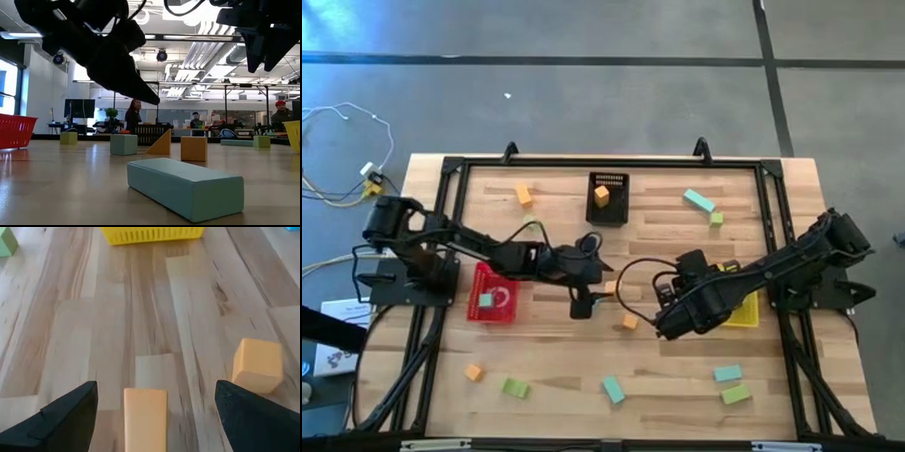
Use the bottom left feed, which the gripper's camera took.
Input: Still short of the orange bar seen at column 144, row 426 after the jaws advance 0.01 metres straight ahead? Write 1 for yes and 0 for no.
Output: 1
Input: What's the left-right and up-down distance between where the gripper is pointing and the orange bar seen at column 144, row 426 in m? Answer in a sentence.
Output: That's 0.006 metres to the left and 0.044 metres down.
